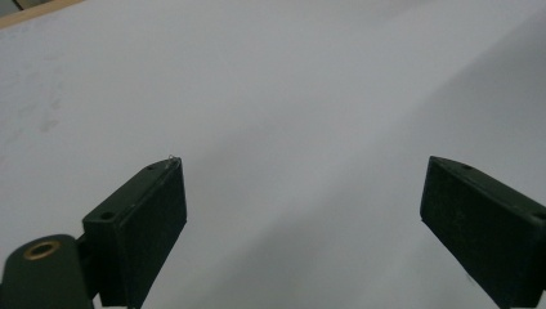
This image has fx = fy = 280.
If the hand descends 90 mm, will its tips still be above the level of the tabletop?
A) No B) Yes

A) No

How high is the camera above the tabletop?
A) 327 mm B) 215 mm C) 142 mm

C) 142 mm

